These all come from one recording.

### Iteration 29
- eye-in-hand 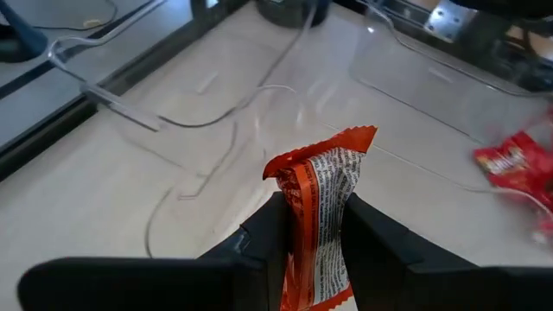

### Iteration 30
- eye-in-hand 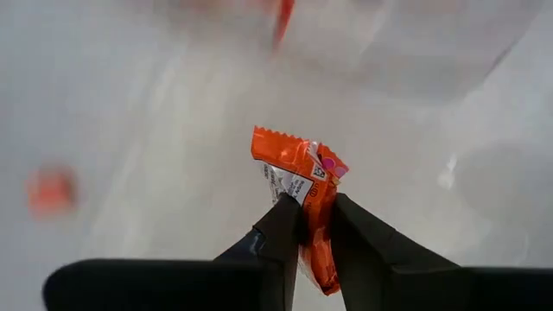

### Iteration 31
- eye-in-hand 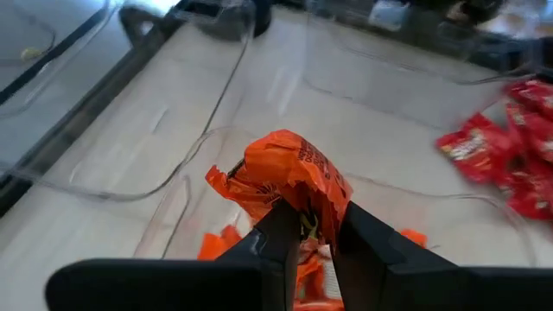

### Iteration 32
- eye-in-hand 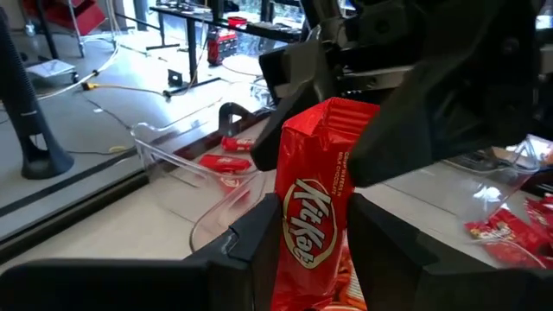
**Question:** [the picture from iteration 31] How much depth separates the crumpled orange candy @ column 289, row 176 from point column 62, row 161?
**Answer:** Approximately 0.226 m.


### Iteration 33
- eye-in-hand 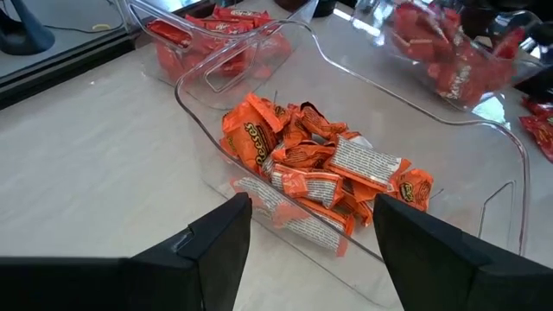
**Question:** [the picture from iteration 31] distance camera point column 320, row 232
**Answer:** Approximately 0.090 m.

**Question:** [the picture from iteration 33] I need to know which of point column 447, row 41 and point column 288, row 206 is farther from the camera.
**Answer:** Farther: point column 447, row 41

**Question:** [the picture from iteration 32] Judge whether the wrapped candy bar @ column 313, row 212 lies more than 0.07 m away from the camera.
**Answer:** Yes

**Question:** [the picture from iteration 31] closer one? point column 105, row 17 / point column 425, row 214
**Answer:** Looks like point column 425, row 214.

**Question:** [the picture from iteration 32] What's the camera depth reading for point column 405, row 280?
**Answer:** 0.060 m from the camera.

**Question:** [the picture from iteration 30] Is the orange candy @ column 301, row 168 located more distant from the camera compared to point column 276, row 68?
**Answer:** No

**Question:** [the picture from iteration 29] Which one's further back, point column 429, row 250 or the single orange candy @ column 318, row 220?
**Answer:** The single orange candy @ column 318, row 220, by depth.

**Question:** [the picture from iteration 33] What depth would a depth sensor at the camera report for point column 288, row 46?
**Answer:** Its depth is about 0.404 m.

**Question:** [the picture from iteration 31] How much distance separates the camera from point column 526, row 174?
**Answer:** Around 0.316 m.

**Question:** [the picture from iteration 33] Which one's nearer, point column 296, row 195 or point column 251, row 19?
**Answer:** Point column 296, row 195 is nearer.

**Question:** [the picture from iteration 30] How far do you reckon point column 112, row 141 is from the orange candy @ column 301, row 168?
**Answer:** Roughly 0.160 m in a straight line.

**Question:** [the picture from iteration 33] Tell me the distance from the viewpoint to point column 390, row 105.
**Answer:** That's 0.404 m.

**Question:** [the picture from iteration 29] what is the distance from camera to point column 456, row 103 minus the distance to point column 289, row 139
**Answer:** Something like 0.061 m.

